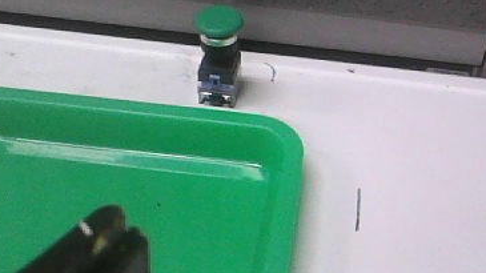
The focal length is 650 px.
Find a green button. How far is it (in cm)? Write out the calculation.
Location: (219, 23)
Endpoints: (195, 21), (243, 21)
Span in the image = 243 - 195 = 48 px
Real span ≈ 3.6 cm
Depth = focal length × real span / span in the image = 650 × 3.6 / 48 = 48.8 cm
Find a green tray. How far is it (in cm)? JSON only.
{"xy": [5, 167], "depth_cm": 46.2}
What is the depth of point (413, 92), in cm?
56.6
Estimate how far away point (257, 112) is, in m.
0.533
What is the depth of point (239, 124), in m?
0.473
